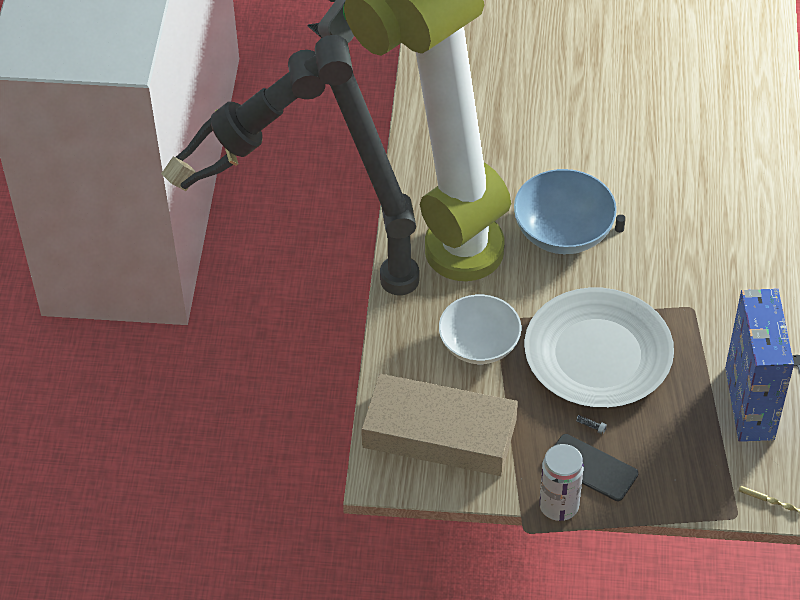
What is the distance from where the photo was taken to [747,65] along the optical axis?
3718 mm

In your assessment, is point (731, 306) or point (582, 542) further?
point (582, 542)

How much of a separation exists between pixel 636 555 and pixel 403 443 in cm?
81.8

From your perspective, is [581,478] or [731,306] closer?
[581,478]

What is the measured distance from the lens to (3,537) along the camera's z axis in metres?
3.819

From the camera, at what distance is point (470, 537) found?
3806 mm

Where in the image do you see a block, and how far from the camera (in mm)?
[177,172], 3083 mm

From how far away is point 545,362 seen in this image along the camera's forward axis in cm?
327.8

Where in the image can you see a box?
(759, 364)

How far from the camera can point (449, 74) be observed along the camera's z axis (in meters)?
3.099

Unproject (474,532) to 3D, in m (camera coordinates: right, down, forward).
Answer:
(0.146, 0.456, 3.813)

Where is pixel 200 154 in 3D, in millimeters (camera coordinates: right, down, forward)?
(-427, -311, 4157)

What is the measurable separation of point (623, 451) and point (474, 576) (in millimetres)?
677

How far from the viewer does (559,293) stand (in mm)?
3384

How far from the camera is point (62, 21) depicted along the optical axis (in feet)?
12.025

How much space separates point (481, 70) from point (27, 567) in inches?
51.27

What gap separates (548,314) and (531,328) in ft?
0.149

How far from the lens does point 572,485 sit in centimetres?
301.7

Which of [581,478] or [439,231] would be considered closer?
[581,478]
